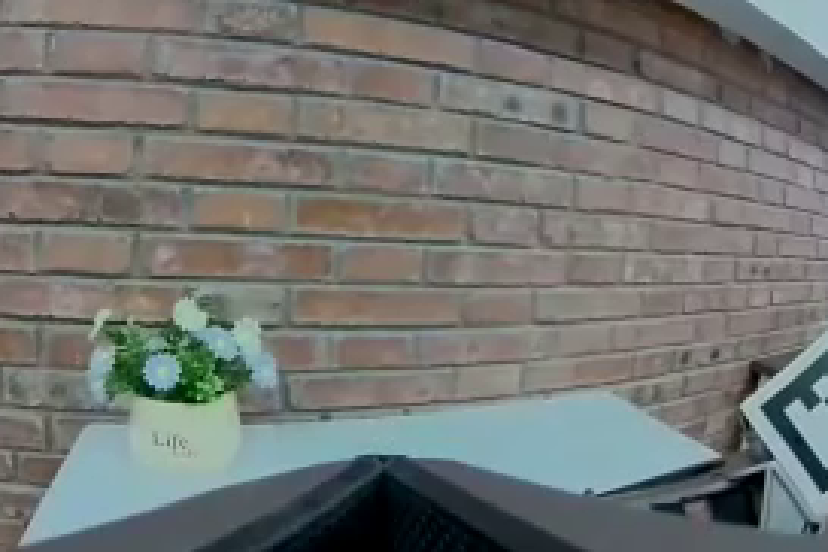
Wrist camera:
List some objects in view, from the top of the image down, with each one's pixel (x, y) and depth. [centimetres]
1. potted white flower plant: [180, 380], 41.8 cm
2. white side table: [592, 441], 55.9 cm

